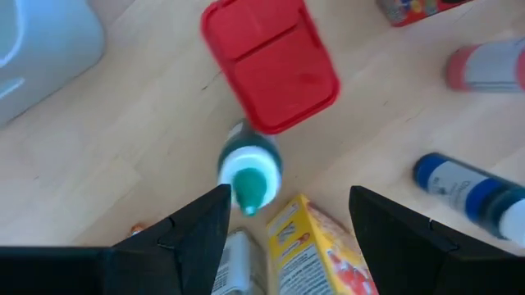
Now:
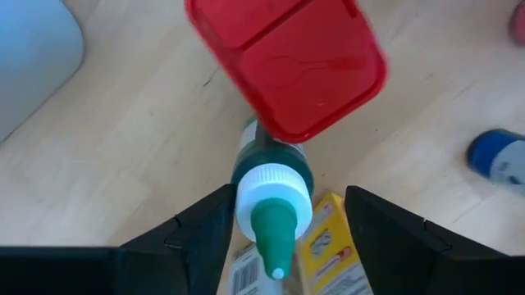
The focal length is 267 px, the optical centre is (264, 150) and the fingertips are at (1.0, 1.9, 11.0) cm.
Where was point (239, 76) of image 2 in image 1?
[233, 79]
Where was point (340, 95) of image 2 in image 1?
[306, 100]
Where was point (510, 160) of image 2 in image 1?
[441, 175]
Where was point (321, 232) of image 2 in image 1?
[288, 224]
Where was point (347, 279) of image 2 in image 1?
[303, 257]
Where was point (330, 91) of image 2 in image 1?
[299, 97]
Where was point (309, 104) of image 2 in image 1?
[283, 105]
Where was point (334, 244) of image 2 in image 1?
[297, 232]
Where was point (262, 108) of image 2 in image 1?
[248, 105]
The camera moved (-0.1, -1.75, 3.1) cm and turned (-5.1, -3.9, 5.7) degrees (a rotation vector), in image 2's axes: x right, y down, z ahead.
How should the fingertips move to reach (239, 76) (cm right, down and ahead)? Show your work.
In image 1: (233, 79)
Lens distortion: small
With the camera's turn undone = (233, 79) rotated by (5.1, 3.9, -5.7) degrees = (242, 56)
Parallax in y = 56 - 76 = -20 px
Pixels from centre = 56 - 150 = -94 px
Depth = (focal length * move down - pixels from centre * move ahead) / parallax = (267 * (-1.75) - (-94) * 3.1) / (-20) = (-467.25 - (-291.4)) / (-20) = -175.85 / (-20) = 8.8 cm
Right of the camera = (x - centre x) * depth / focal length = (239 - 264) * 8.8 / 267 = -0.8 cm
Down from the camera = (y - centre y) * depth / focal length = (76 - 150) * 8.8 / 267 = -2.4 cm
Offset = (right, down, depth) - fingertips = (-0.8, -2.4, 8.8) - (1.0, 1.9, 11.0) = (-1.8, -4.3, -2.2) cm
Between the fingers? no
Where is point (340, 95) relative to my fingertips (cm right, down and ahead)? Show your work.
In image 1: (306, 100)
Lens distortion: small
With the camera's turn undone = (306, 100) rotated by (5.1, 3.9, -5.7) degrees = (319, 69)
Parallax in y = 69 - 95 = -26 px
Pixels from centre = 69 - 150 = -81 px
Depth = (focal length * move down - pixels from centre * move ahead) / parallax = (267 * (-1.75) - (-81) * 3.1) / (-26) = (-467.25 - (-251.1)) / (-26) = -216.15 / (-26) = 8.3 cm
Right of the camera = (x - centre x) * depth / focal length = (340 - 264) * 8.3 / 267 = 2.4 cm
Down from the camera = (y - centre y) * depth / focal length = (95 - 150) * 8.3 / 267 = -1.7 cm
Offset = (right, down, depth) - fingertips = (2.4, -1.7, 8.3) - (1.0, 1.9, 11.0) = (1.4, -3.6, -2.7) cm
Between the fingers? no
